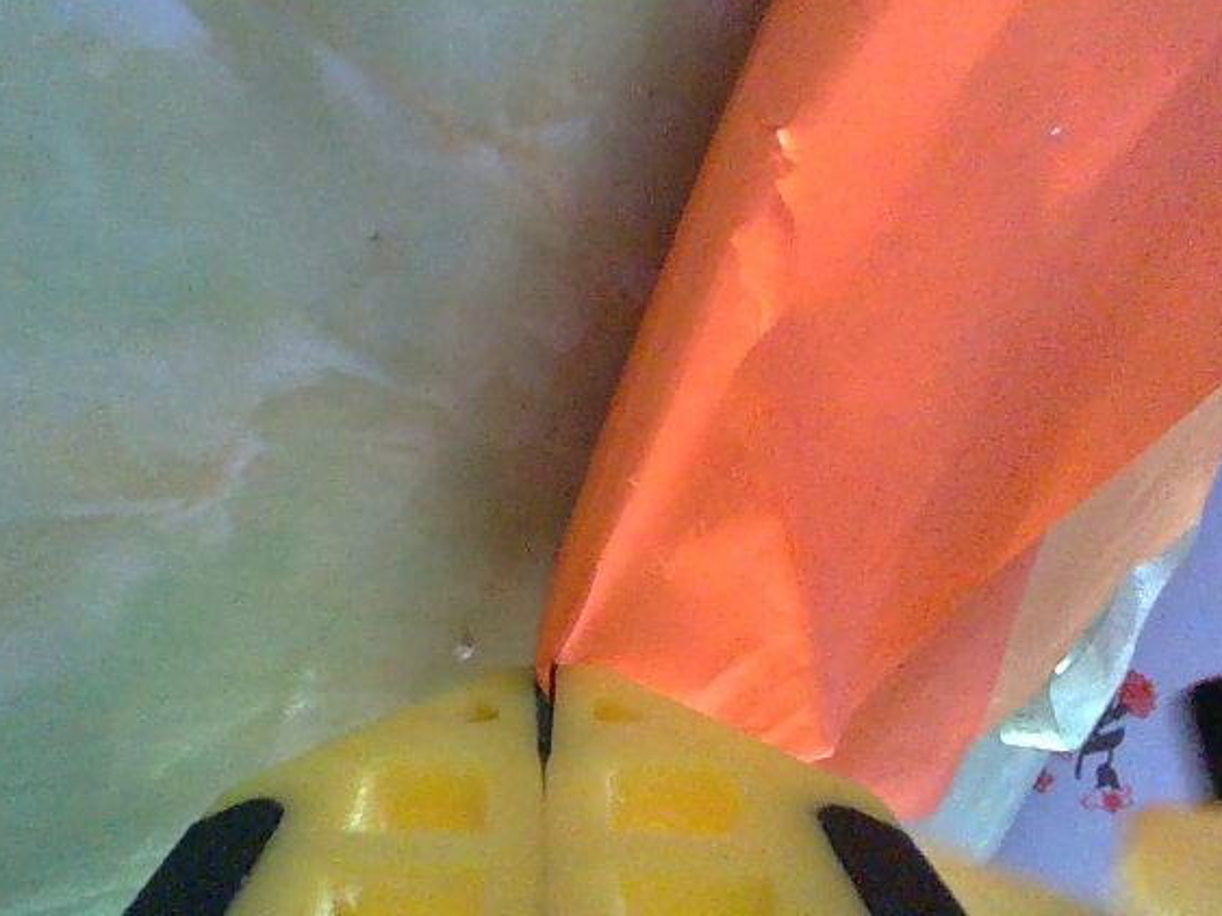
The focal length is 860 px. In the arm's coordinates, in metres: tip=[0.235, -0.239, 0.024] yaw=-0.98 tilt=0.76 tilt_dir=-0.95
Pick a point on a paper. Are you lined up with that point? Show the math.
Paper: pixel (927, 309)
Where the gripper would land if lowered straight down: (481, 609)
Error right in the image ≈ 0.079 m
Error up in the image ≈ 0.021 m
Image right, in the arm's axes = (cos(yaw), sin(yaw)) = (cos(-0.98), sin(-0.98)) = (0.557, -0.830)
Image up, in the arm's axes = (-sin(yaw), cos(yaw)) = (0.830, 0.557)
Move = error right × image right + error up × image up = 0.079 × (0.557, -0.830) + 0.021 × (0.830, 0.557) = (0.061, -0.054) m
Goal = tip + move = (0.235, -0.239) + (0.061, -0.054) = (0.296, -0.293) m
Length of the move = √(0.061² + (-0.054)²) = 0.081 m
Lined up (within 0.02 m)? 0.081 ≥ 0.02, so no
